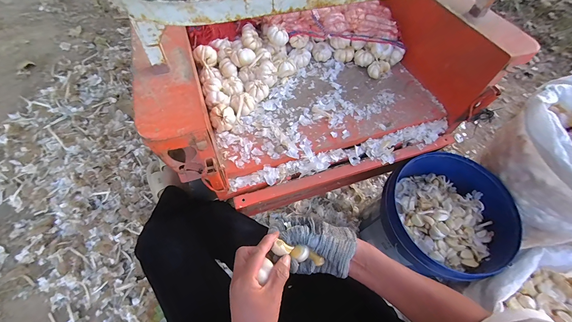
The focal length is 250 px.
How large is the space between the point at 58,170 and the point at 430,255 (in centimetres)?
130.3

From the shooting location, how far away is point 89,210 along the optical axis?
900mm

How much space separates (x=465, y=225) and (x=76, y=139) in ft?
4.575

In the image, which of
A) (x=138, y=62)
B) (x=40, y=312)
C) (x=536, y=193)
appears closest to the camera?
(x=138, y=62)

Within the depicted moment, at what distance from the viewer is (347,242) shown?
0.356m

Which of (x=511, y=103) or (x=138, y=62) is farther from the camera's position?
(x=511, y=103)

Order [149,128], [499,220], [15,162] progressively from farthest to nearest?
[15,162], [499,220], [149,128]

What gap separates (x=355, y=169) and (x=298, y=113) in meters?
0.202

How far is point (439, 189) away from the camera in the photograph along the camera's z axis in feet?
2.375

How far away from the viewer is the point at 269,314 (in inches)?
11.55

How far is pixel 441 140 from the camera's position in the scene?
66.9cm

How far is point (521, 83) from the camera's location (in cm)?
146.8

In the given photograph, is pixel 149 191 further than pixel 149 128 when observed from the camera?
Yes

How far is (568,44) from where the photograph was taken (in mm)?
1715

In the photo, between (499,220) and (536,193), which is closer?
(536,193)

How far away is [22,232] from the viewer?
88.8 cm

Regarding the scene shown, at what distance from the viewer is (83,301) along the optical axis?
0.791m

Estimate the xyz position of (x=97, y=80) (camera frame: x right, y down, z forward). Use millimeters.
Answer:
(-911, -388, 1218)

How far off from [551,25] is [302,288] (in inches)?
104.86

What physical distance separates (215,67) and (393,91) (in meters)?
0.503

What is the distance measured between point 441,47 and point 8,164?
152.3cm

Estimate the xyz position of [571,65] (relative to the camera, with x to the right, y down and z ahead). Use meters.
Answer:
(1.813, -0.604, 1.596)

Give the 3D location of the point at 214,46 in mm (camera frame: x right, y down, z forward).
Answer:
(-204, -328, 720)
